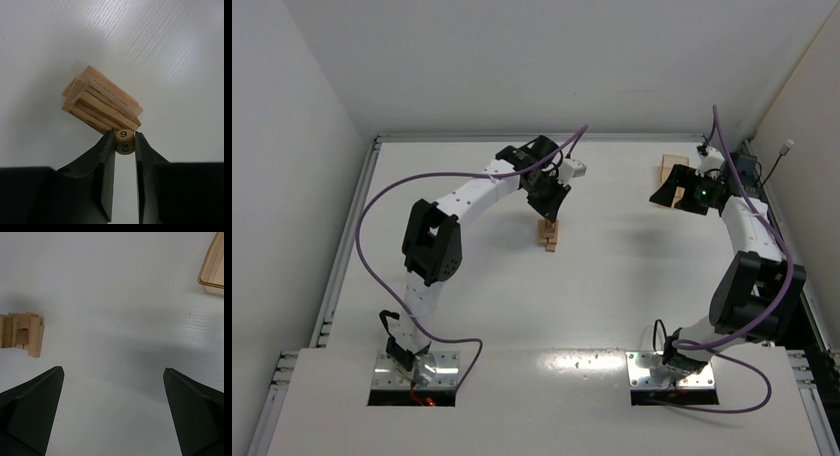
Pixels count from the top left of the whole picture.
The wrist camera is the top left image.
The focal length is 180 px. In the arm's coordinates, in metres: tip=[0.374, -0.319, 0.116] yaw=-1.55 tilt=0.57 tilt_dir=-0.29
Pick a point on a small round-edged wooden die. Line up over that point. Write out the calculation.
Small round-edged wooden die: at (124, 141)
Spot straight below the gripper: (125, 134)
Offset right in the picture ~ -0.002 m
Offset up in the picture ~ 0.000 m
Picture right, in the arm's axes = (cos(yaw), sin(yaw)) = (cos(-1.55), sin(-1.55)) = (0.021, -1.000)
Picture up, in the arm's axes = (-sin(yaw), cos(yaw)) = (1.000, 0.021)
Move = offset right * picture right + offset up * picture up = -0.002 * (0.021, -1.000) + 0.000 * (1.000, 0.021) = (0.000, 0.002) m
Target = tip + move = (0.374, -0.319) + (0.000, 0.002) = (0.374, -0.317) m
Distance to move = sqrt(0.000**2 + 0.002**2) = 0.002 m
Lined up already (within 0.02 m)? 0.002 < 0.02, so yes
